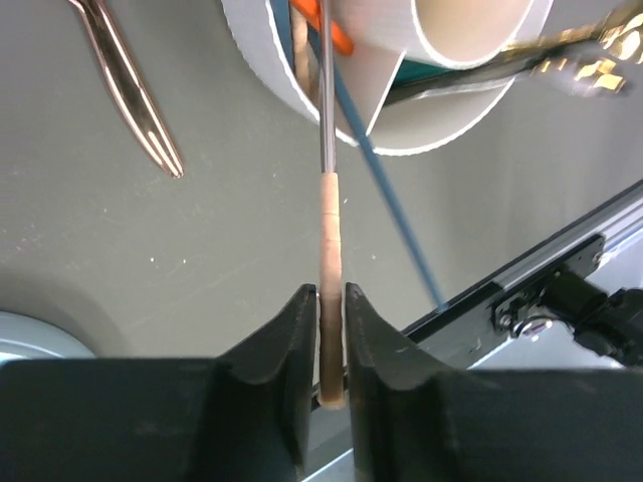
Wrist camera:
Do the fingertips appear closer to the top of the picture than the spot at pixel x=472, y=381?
Yes.
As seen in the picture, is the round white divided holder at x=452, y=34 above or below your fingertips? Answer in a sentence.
The round white divided holder at x=452, y=34 appears above the fingertips in the picture.
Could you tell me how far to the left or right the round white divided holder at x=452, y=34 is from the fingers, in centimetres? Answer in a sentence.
The lateral move that lines the hand up with the round white divided holder at x=452, y=34 is 5.2 cm to the right.
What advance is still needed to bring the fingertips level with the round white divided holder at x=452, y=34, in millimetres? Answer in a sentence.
Projected onto the approach axis, the distance from the fingertips to the round white divided holder at x=452, y=34 comes to 94 mm.
